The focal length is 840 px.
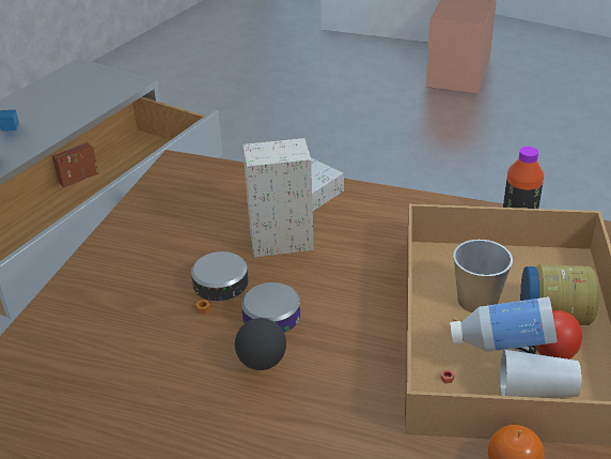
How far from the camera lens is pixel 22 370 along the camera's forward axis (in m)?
1.17

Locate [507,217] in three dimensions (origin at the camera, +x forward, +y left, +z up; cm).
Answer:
(132.4, -32.2, 1.9)

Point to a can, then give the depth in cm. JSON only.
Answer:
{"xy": [219, 276], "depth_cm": 126.7}

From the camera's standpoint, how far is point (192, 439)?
106.8 centimetres

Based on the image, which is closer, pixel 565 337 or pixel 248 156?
pixel 565 337

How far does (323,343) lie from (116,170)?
0.97m

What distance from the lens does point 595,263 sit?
1305 mm

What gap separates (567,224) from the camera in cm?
131.9

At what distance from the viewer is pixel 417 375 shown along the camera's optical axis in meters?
1.14

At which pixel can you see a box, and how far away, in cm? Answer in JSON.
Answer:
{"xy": [279, 196], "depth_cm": 129.4}

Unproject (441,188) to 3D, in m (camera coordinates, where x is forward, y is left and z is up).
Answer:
(2.919, -0.476, 0.142)

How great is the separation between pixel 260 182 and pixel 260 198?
0.096 feet

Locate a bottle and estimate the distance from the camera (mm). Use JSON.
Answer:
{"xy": [507, 325], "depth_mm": 1069}

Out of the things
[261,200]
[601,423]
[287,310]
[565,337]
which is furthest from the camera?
[261,200]

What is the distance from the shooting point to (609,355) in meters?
1.15

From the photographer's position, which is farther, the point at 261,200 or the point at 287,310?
the point at 261,200

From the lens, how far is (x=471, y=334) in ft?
3.57

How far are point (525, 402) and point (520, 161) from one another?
472mm

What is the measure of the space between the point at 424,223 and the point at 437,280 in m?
0.11

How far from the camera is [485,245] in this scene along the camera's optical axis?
123.7cm
